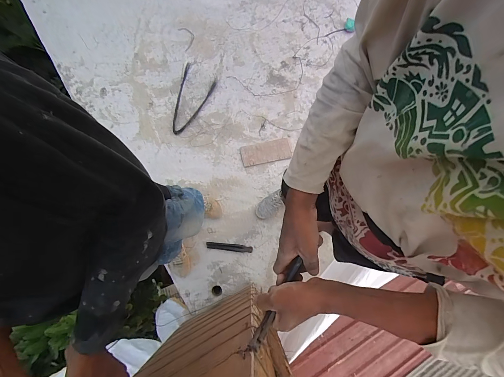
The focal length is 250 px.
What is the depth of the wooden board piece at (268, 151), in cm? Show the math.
Opposite edges: (240, 157), (291, 147)
Physical span ~ 30.9 cm
Apparent span = sqrt((291 - 240)**2 + (157 - 147)**2) = 52 px
Distance from the camera = focal length * physical span / apparent span = 250 * 30.9 / 52 = 148.6 cm
